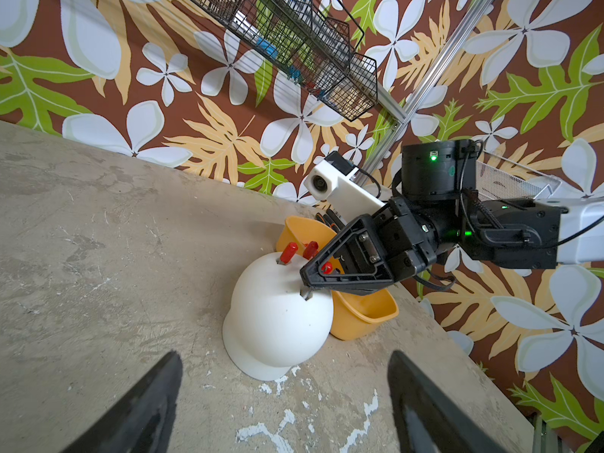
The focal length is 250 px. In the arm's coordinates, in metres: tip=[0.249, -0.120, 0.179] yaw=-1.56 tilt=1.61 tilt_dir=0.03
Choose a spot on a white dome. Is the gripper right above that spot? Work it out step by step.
White dome: pixel (273, 325)
Where the gripper would land: below the picture
Error right in the picture ≈ 0.038 m
Error up in the picture ≈ 0.117 m
Picture right, in the arm's axes = (cos(yaw), sin(yaw)) = (cos(-1.56), sin(-1.56)) = (0.011, -1.000)
Picture up, in the arm's axes = (-sin(yaw), cos(yaw)) = (1.000, 0.011)
Move = error right * picture right + error up * picture up = 0.038 * (0.011, -1.000) + 0.117 * (1.000, 0.011) = (0.117, -0.037) m
New position = tip + move = (0.249, -0.120) + (0.117, -0.037) = (0.366, -0.157) m
Length of the move = sqrt(0.117^2 + (-0.037)^2) = 0.123 m
Lined up (within 0.02 m)? 0.123 >= 0.02, so no
